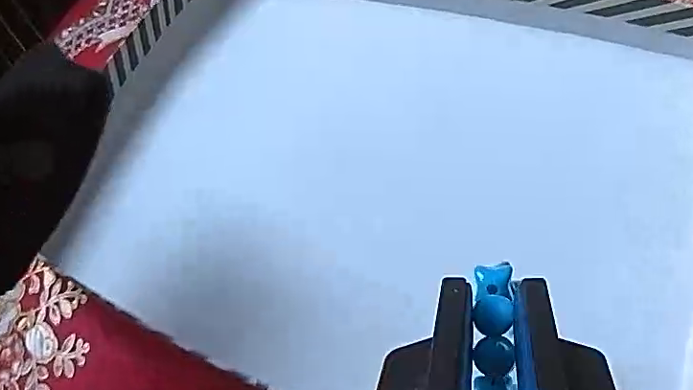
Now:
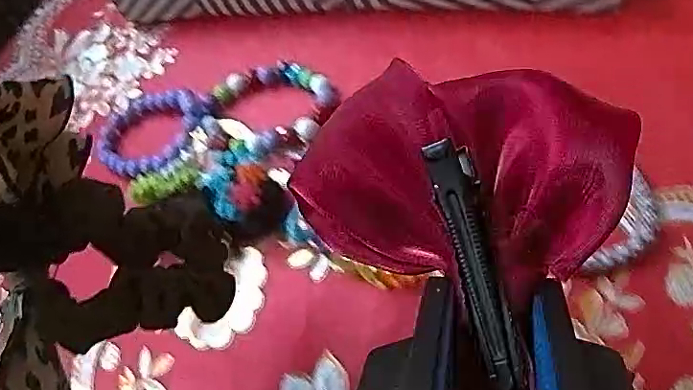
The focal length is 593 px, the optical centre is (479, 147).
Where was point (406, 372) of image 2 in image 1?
on the gripper
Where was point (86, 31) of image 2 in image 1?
hidden
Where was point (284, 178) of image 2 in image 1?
out of view
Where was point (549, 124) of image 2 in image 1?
out of view
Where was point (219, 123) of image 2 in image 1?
out of view
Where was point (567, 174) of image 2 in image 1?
out of view
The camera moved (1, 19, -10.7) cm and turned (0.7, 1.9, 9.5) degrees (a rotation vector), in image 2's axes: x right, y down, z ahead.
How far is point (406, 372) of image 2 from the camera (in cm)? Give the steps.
Match in image 1: it moves with the camera, so can't triangulate
Estimated depth ≈ 8.9 cm
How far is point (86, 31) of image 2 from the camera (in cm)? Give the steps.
Match in image 1: hidden, so can't triangulate
Estimated depth ≈ 36.9 cm
